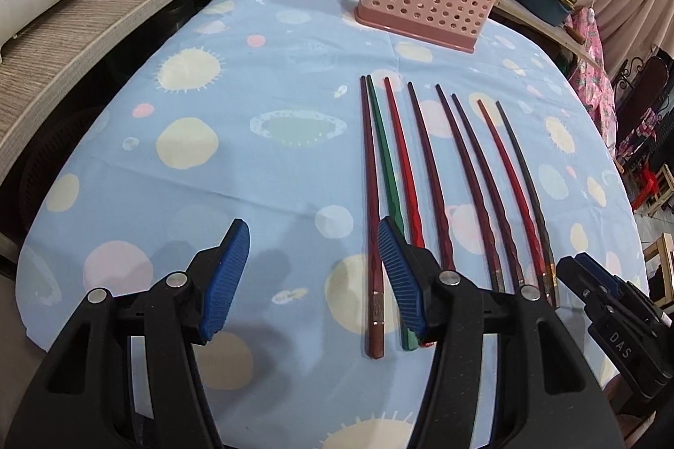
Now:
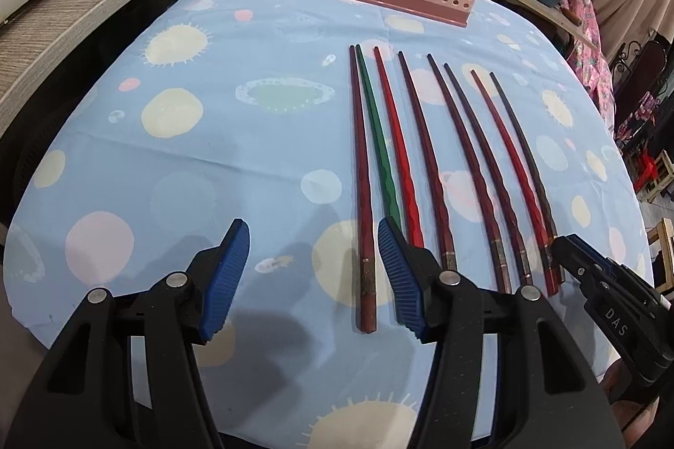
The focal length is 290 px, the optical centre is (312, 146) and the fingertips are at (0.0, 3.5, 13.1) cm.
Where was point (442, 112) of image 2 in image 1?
[449, 144]
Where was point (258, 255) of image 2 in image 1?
[274, 287]
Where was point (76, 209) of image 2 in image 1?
[92, 236]
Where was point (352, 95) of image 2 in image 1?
[363, 128]
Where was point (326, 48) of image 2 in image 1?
[338, 78]
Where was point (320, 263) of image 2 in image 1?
[332, 294]
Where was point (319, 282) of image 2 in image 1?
[331, 312]
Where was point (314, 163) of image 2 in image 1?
[327, 199]
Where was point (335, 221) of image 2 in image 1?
[347, 255]
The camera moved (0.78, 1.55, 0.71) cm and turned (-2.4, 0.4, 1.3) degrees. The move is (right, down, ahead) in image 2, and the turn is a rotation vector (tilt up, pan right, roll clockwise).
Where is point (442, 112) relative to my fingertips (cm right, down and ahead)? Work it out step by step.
Match in image 1: (449, 144)
Lens distortion: too large to triangulate
Depth: about 22.8 cm
Right of the camera: about 11.0 cm
Down from the camera: about -3.0 cm
From the fingertips = (right, down, depth) - fingertips = (11.0, -3.0, 22.8) - (0.0, 3.5, 13.1) = (11.0, -6.5, 9.7) cm
Between the fingers? no
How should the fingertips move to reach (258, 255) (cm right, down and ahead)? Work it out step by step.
Match in image 1: (274, 287)
Lens distortion: significant, but it mostly cancels in the depth
Without the rotation = (274, 287) rotated by (2.4, -0.4, -1.3) degrees = (276, 273)
Shift in x = 276 - 258 = 18 px
Pixels from centre = 276 - 312 = -36 px
Depth = (focal length * move right - pixels from centre * move ahead) / shift = (290 * 0.78 - (-36) * 0.71) / 18 = (226.2 - (-25.56)) / 18 = 251.76 / 18 = 14.0 cm
Right of the camera: about -2.8 cm
Down from the camera: about 5.6 cm
From the fingertips = (right, down, depth) - fingertips = (-2.8, 5.6, 14.0) - (0.0, 3.5, 13.1) = (-2.8, 2.1, 0.9) cm
Between the fingers? no
